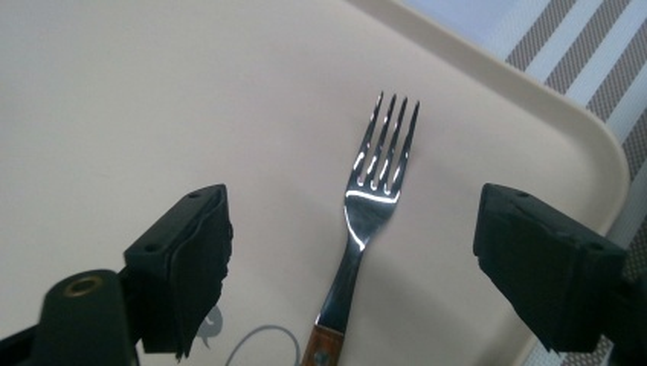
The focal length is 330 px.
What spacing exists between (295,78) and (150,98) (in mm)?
82

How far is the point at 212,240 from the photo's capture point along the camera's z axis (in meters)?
0.081

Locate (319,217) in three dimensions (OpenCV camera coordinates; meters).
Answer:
(-0.002, 0.017, 0.159)

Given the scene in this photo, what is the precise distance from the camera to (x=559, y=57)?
7.01 inches

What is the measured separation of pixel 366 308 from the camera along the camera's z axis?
0.145 m

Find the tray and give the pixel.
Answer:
[151,115]

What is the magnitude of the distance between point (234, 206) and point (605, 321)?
0.141 metres

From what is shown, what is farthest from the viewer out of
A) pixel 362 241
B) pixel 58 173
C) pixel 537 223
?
pixel 58 173

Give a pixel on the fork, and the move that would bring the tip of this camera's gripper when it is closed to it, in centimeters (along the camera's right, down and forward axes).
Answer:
[373, 189], offset (1.5, -0.3, 4.8)

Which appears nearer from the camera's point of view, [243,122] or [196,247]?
[196,247]

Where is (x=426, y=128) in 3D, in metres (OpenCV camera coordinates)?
(0.053, -0.027, 0.169)

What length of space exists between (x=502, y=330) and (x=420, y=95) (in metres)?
0.116

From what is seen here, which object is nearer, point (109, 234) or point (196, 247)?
point (196, 247)

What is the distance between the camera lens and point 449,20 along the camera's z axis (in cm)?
19.0

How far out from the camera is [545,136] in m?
0.162

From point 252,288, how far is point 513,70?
0.163 metres

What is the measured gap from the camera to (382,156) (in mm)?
166

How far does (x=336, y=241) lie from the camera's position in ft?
0.509

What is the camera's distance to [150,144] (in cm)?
17.7
